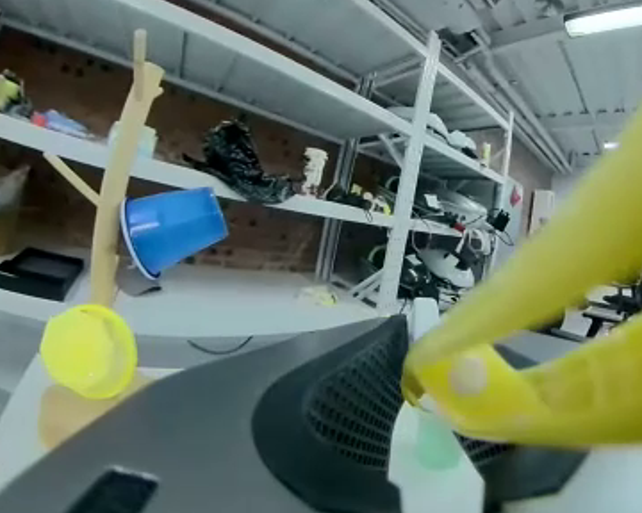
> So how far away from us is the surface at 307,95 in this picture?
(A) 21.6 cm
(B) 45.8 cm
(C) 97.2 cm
(C) 97.2 cm
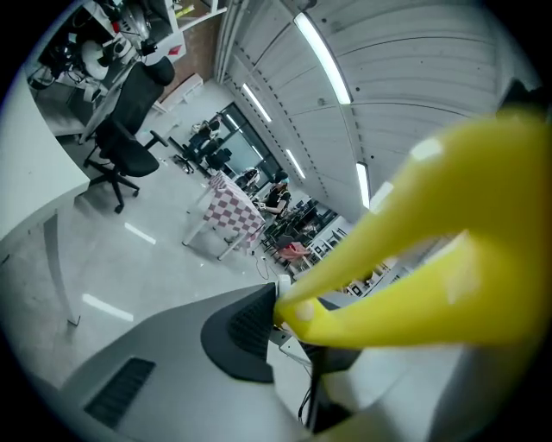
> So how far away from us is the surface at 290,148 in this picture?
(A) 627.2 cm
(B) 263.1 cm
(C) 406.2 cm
(C) 406.2 cm
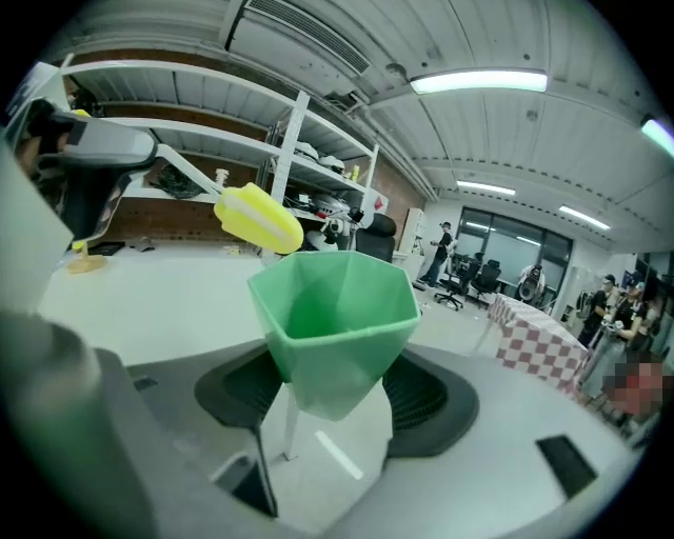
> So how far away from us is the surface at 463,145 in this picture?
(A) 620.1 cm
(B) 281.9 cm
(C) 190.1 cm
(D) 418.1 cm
(C) 190.1 cm
